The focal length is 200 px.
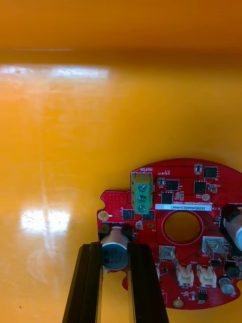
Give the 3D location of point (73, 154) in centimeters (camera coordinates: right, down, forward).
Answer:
(-2.2, -0.1, 10.5)

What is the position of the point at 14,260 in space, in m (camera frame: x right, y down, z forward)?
(-0.068, 0.070, 0.131)

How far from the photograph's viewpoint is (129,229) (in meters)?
0.109

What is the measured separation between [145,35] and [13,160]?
0.091 m

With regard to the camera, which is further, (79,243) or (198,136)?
(79,243)

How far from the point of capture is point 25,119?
0.101 metres

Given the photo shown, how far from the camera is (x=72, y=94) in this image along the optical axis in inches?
3.78

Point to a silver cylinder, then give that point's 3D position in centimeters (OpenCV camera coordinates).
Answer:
[114, 258], at (-0.1, 5.2, 10.0)

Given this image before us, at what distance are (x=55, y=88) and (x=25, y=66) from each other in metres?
0.017

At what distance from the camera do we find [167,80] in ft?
0.302

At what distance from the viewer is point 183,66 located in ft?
0.295

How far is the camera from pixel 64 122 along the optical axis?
0.329 feet

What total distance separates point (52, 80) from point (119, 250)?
9.0 cm

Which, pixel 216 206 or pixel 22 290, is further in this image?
pixel 22 290

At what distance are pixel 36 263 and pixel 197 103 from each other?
0.138 metres

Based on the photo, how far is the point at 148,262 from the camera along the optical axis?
0.292ft

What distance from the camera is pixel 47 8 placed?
85 millimetres
